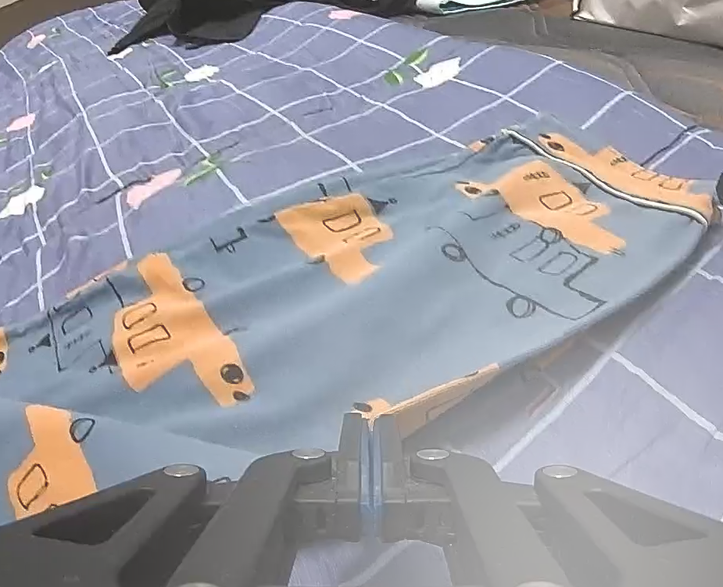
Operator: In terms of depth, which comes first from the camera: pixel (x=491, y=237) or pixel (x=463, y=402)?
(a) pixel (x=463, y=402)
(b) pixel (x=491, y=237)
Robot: a
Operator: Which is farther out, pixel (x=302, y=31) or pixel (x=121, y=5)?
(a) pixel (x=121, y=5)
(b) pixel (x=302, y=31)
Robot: a
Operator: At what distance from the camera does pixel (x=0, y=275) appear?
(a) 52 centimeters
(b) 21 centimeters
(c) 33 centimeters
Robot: c
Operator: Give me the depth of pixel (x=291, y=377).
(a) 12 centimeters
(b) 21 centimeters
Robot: b
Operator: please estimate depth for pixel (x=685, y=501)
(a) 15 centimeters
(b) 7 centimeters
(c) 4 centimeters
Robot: a
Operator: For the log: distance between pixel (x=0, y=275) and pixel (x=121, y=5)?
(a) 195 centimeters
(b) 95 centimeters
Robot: b
